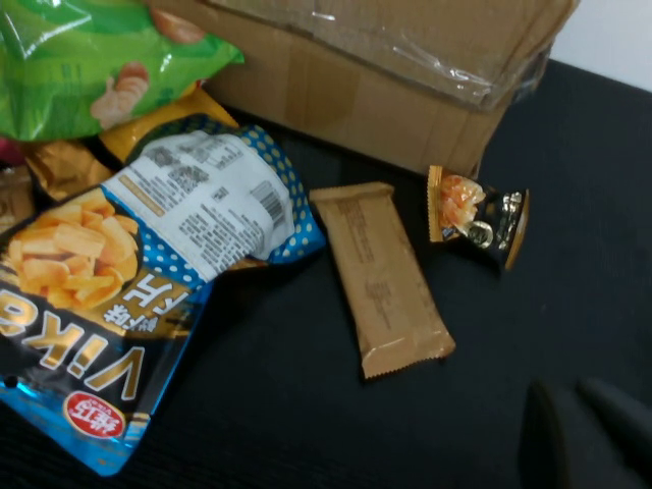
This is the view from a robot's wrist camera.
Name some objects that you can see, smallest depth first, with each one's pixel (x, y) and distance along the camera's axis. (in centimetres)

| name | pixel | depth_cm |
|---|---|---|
| blue black snack bag | [104, 291] | 35.1 |
| green snack bag | [69, 68] | 37.9 |
| brown snack bar | [398, 323] | 40.2 |
| gold snack packet | [495, 221] | 44.2 |
| cardboard box | [291, 79] | 45.1 |

